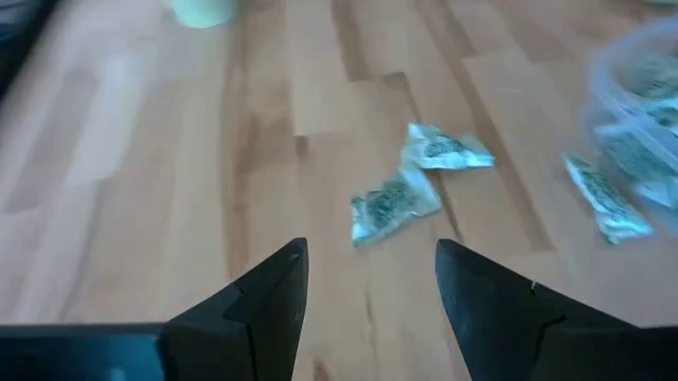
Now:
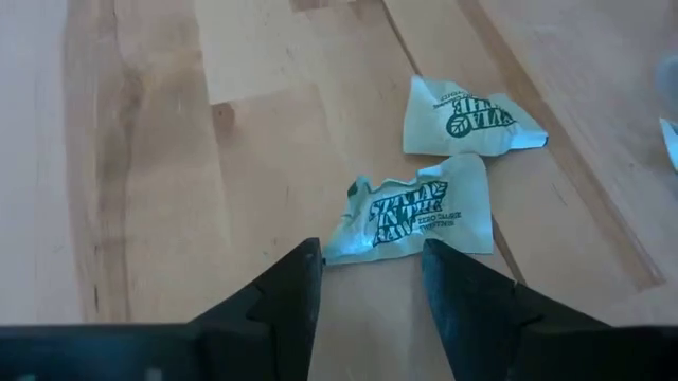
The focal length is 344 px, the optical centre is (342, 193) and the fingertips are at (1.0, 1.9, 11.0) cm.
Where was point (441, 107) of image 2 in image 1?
[424, 140]
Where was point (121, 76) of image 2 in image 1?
[249, 119]
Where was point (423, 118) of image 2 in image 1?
[412, 146]
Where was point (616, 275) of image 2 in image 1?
[522, 242]
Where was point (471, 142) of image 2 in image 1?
[439, 160]
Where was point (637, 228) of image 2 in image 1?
[543, 216]
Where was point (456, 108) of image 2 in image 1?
[429, 141]
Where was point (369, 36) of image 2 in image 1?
[391, 97]
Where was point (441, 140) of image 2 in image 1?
[421, 159]
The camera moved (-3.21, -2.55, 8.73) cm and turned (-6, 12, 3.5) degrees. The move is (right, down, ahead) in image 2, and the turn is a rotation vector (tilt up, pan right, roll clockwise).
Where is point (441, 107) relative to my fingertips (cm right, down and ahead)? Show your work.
Match in image 1: (424, 140)
Lens distortion: small
Without the rotation = (424, 140) rotated by (6, -12, -3.5) degrees = (347, 101)
Parallax in x = 347 - 441 = -94 px
Pixels from centre = 347 - 342 = 5 px
Depth = (focal length * move right - pixels from centre * move ahead) / parallax = (344 * (-3.21) - 5 * 8.73) / (-94) = (-1104.24 - 43.65) / (-94) = -1147.89 / (-94) = 12.2 cm
Right of the camera = (x - centre x) * depth / focal length = (441 - 342) * 12.2 / 344 = 3.5 cm
Down from the camera = (y - centre y) * depth / focal length = (107 - 193) * 12.2 / 344 = -3.1 cm
From the fingertips = (right, down, depth) - fingertips = (3.5, -3.1, 12.2) - (1.0, 1.9, 11.0) = (2.5, -5.0, 1.2) cm
Is that point where the fingertips would close? no
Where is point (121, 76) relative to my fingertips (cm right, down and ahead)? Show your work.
Match in image 1: (249, 119)
Lens distortion: small, but the parallax is too slight for a reliable depth
Estimated depth ≈ 14.3 cm
Right of the camera = (x - centre x) * depth / focal length = (121 - 342) * 14.3 / 344 = -9.2 cm
Down from the camera = (y - centre y) * depth / focal length = (76 - 193) * 14.3 / 344 = -4.9 cm
From the fingertips = (right, down, depth) - fingertips = (-9.2, -4.9, 14.3) - (1.0, 1.9, 11.0) = (-10.2, -6.8, 3.3) cm
Is that point where the fingertips would close? no
